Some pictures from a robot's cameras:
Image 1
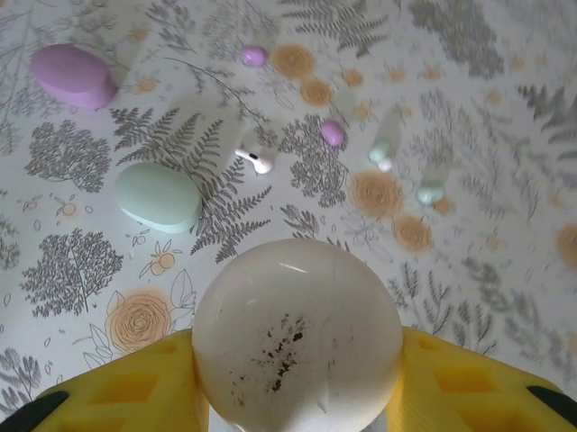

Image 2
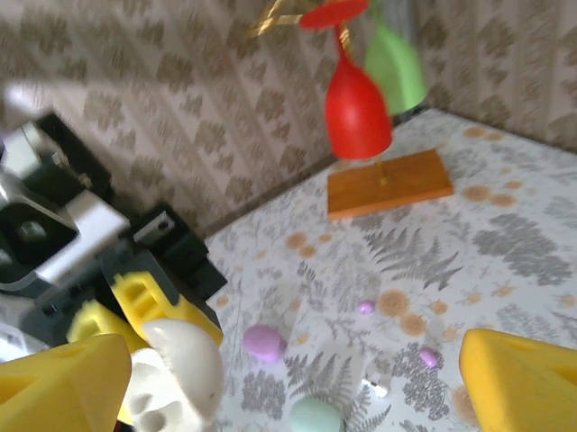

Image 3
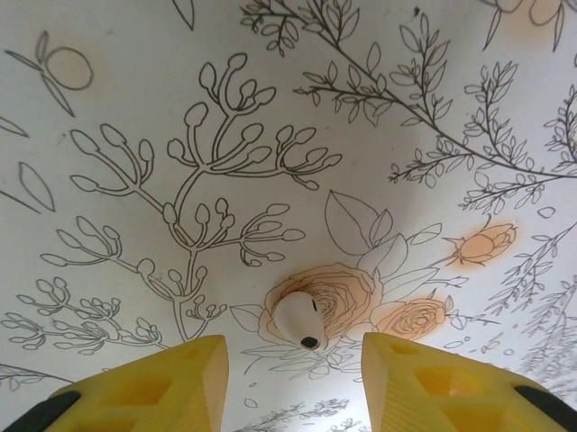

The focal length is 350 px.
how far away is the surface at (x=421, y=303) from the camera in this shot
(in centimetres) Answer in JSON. {"estimate_cm": 12.4}
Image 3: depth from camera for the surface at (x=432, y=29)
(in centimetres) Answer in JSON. {"estimate_cm": 6.6}
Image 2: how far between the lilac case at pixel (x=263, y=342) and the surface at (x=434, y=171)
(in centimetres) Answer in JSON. {"estimate_cm": 40.2}
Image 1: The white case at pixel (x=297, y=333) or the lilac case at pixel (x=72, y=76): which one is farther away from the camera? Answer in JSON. {"estimate": "lilac case"}
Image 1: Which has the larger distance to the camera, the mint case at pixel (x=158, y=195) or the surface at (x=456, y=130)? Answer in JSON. {"estimate": "surface at (x=456, y=130)"}
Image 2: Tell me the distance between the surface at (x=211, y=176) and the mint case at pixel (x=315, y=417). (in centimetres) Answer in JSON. {"estimate_cm": 52.5}
